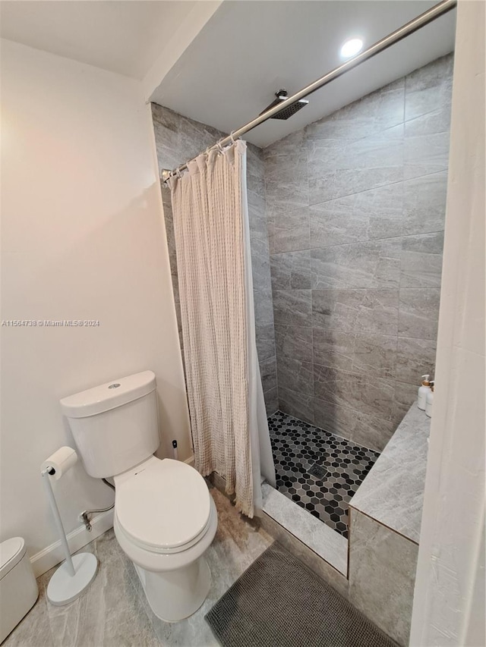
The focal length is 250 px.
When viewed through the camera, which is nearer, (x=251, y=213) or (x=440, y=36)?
(x=440, y=36)

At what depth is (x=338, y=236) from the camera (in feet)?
5.46

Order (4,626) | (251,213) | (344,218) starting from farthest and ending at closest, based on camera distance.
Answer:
(251,213)
(344,218)
(4,626)

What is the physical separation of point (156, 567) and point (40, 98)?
6.32 feet

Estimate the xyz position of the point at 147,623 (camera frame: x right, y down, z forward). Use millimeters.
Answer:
(-385, 1211, 1004)

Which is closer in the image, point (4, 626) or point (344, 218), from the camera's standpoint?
point (4, 626)

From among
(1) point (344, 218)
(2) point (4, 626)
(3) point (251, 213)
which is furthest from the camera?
(3) point (251, 213)

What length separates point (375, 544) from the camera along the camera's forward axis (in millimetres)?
865

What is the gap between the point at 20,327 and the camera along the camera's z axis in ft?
3.57

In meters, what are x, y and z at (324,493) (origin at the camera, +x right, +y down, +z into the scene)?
(0.48, 1.01, 1.48)

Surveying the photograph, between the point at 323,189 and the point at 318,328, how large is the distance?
3.16 ft

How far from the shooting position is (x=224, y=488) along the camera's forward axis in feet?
5.11

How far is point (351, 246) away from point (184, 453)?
1.78 m

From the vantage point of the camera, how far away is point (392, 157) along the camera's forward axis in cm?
139

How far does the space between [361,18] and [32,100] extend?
4.57 ft

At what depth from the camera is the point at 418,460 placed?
109 centimetres

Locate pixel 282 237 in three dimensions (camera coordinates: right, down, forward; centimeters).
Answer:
(32, -68, 196)

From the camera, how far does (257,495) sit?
4.23 ft

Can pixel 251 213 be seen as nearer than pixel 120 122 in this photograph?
No

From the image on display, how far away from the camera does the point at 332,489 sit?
1.50 meters

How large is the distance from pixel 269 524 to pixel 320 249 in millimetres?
1688

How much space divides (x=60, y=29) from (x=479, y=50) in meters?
1.48

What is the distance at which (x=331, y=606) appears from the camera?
3.30ft
